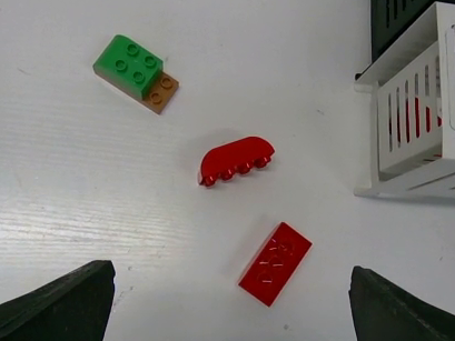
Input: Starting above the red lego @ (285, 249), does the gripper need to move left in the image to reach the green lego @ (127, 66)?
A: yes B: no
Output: A
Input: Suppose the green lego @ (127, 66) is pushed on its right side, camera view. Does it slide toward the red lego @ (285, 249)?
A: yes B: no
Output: B
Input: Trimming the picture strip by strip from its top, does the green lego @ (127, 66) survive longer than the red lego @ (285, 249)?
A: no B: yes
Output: A
